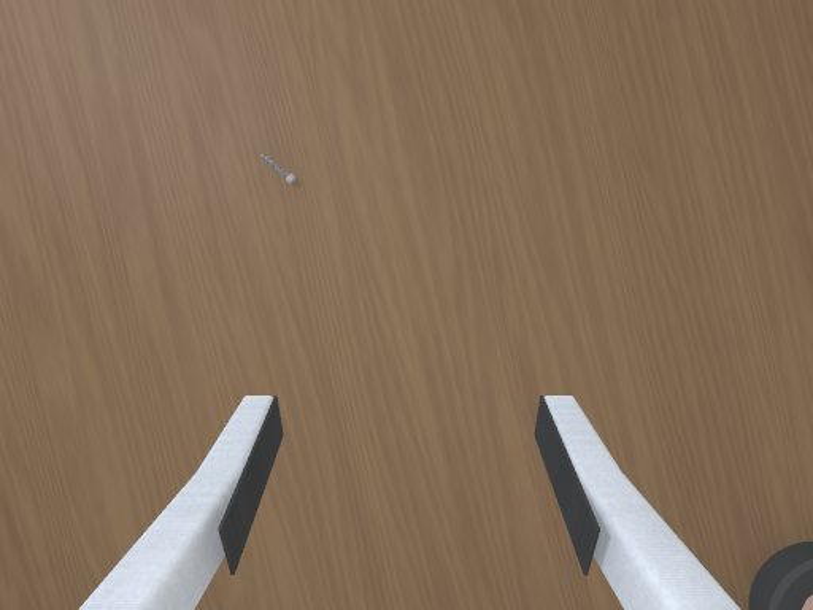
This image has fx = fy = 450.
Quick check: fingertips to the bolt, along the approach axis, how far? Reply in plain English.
9.0 inches in the pointing direction.
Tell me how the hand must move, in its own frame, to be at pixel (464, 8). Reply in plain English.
It needs 1.5 inches right, 4.9 inches up and 11.1 inches forward.
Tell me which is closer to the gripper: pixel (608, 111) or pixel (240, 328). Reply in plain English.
closer: pixel (240, 328)
